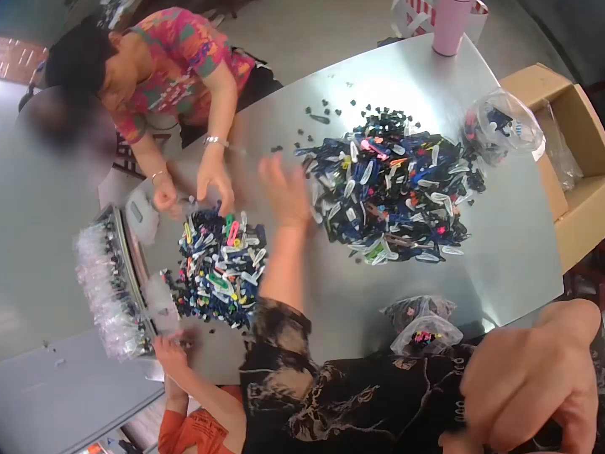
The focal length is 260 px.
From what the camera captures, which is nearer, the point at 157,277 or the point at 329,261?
the point at 329,261

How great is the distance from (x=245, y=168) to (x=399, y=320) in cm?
49.7

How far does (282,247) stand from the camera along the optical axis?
461 millimetres

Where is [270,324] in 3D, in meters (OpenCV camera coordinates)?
(-0.051, 0.149, 0.379)

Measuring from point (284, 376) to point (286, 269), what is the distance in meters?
0.20

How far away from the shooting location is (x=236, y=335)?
0.65 m

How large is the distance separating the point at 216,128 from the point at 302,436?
61.6 cm

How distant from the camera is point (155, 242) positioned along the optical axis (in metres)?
0.72

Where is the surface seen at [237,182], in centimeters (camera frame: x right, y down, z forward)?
(-16.9, -11.3, 64.7)

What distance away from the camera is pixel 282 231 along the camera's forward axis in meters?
0.47

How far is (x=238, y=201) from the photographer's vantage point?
65.2 centimetres

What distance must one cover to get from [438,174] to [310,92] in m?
0.34

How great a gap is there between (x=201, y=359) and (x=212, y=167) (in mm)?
543

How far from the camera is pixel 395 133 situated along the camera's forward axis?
0.47 m

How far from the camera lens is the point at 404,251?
1.567ft

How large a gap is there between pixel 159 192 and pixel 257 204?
25.2 centimetres

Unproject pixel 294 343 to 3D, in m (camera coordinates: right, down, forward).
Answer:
(-0.015, 0.182, 0.375)

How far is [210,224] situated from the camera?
632 millimetres

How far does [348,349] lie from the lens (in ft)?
1.86
